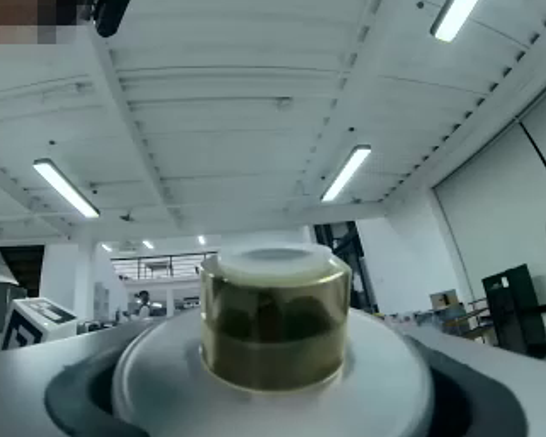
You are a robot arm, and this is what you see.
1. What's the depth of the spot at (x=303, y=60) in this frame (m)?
1.76 metres.
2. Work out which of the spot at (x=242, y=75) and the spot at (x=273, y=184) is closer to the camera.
The spot at (x=242, y=75).
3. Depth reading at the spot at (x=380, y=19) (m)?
1.41 metres.
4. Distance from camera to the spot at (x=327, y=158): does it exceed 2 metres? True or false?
True.
